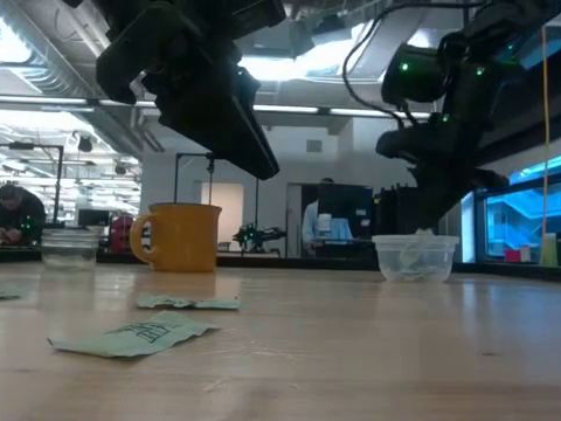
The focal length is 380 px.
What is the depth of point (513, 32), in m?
0.433
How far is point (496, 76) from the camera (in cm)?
44.3
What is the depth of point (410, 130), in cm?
50.2
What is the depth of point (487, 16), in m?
0.433
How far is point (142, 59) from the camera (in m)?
0.188
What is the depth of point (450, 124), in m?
0.456
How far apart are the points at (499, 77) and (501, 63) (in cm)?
1.6
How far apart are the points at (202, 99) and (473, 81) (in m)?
0.362
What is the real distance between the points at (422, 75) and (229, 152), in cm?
33.4
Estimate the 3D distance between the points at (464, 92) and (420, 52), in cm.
8.4
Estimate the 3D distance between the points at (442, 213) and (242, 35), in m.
0.338
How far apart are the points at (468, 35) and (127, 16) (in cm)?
38.7
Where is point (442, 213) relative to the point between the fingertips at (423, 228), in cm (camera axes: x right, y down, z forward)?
1.7, -2.0, -1.3
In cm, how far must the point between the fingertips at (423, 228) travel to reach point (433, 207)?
3.4
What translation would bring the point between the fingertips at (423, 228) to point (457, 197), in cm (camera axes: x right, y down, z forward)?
3.1, -4.0, -2.2
